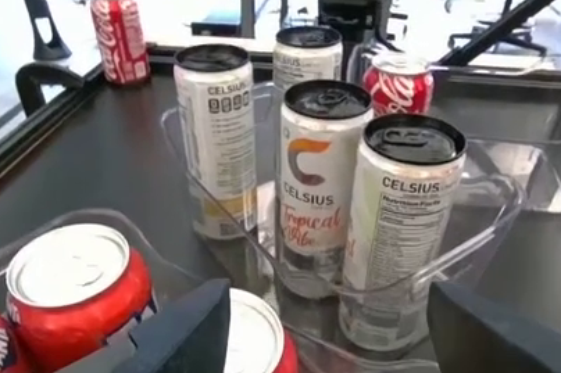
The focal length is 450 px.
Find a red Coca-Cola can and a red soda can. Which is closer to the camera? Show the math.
Red Coca-Cola can: pixel (113, 4), depth ≈ 61.6 cm
Red soda can: pixel (397, 81), depth ≈ 39.8 cm
Compare the depths: 39.8 < 61.6
Closer: red soda can
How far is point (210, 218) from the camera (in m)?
0.388
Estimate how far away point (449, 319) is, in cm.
9.4
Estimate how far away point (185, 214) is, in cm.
44.7
